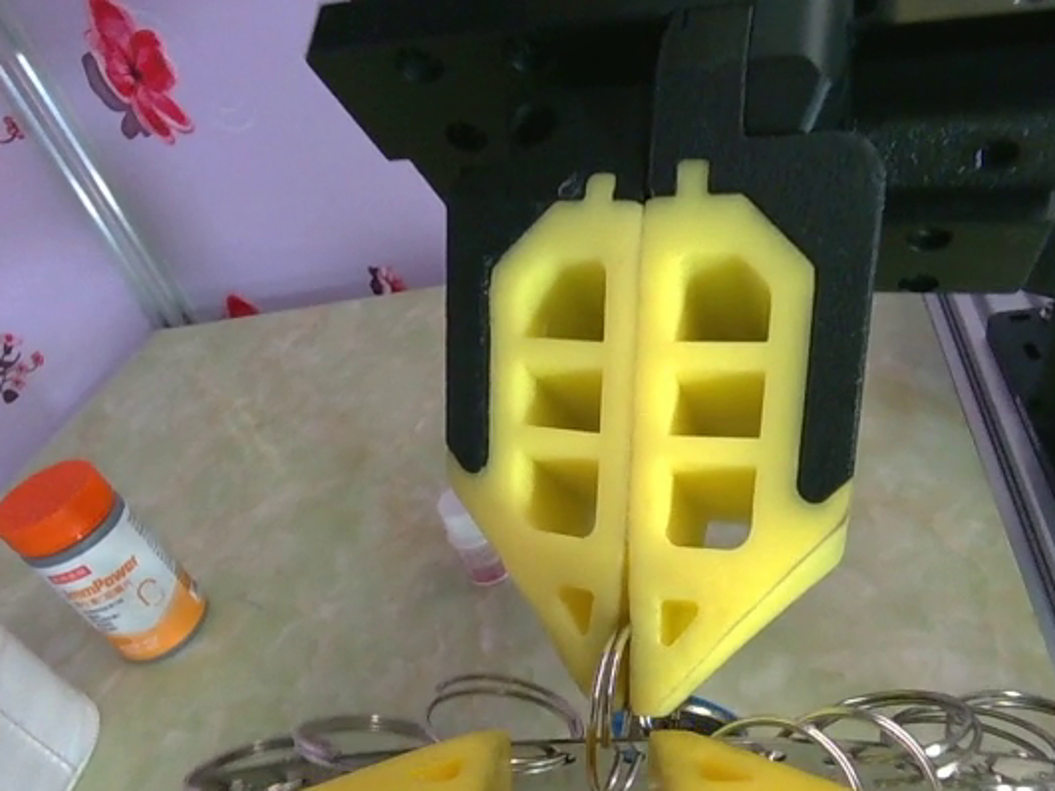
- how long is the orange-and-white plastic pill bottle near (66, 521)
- 11.4 cm
